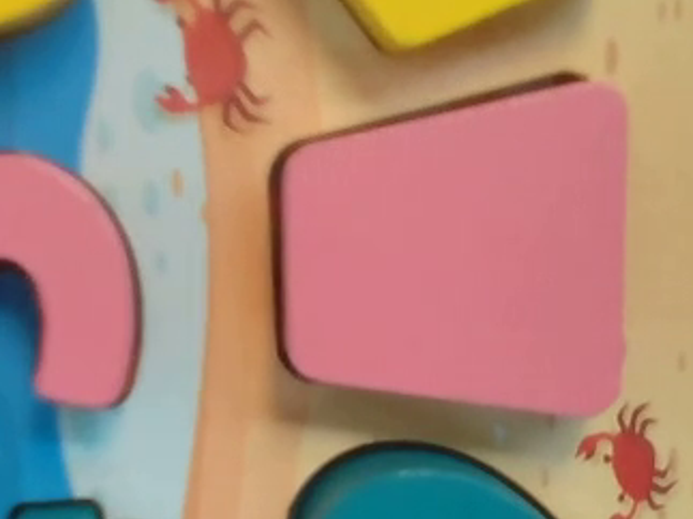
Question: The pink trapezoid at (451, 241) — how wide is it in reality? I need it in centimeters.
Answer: about 3.4 cm

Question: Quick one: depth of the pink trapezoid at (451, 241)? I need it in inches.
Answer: about 5.0 in

